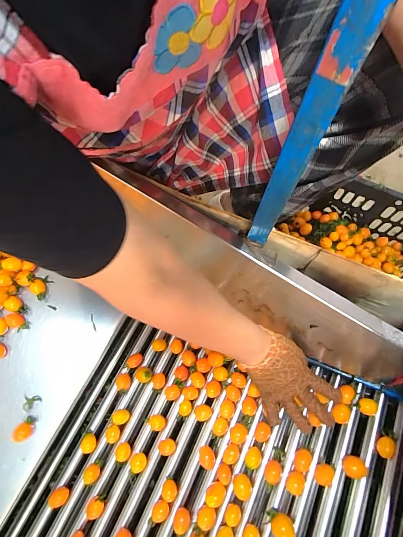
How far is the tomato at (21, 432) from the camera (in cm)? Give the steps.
Endpoints: (12, 432), (32, 432)
Physical span ~ 3.2 cm
Span in the image = 32 - 12 = 20 px
Focal length ~ 290 px
Depth = focal length * physical span / span in the image = 290 * 3.2 / 20 = 46.4 cm
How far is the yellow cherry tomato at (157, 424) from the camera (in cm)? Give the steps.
Endpoints: (148, 422), (166, 422)
Physical span ~ 3.0 cm
Span in the image = 166 - 148 = 18 px
Depth = focal length * physical span / span in the image = 290 * 3.0 / 18 = 48.3 cm
